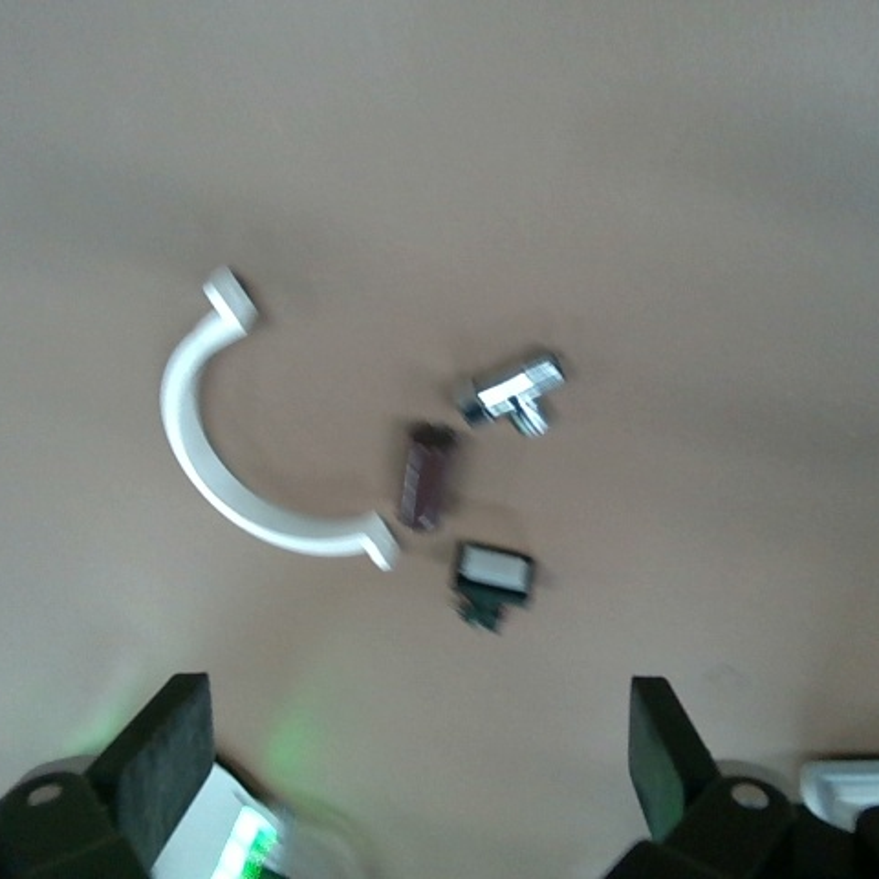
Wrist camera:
Okay, and how long is the brown block? -> approximately 6.8 centimeters
Tell me the distance from the viewpoint to the white curved bracket. -> approximately 44.5 centimeters
Would the brown block make it through a 1 centimeter-wide passage? -> no
How far from the camera would you say the brown block is? -> approximately 41.3 centimeters
